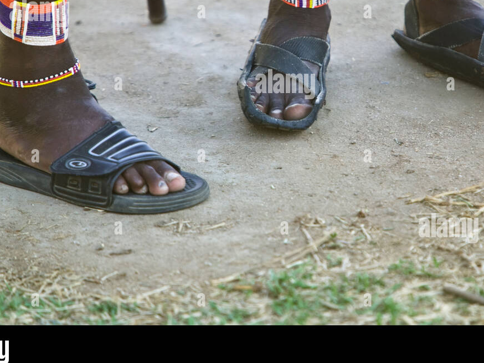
The physical width of the sandal strap @ x=99, y=164 comes out to 0.08 m.
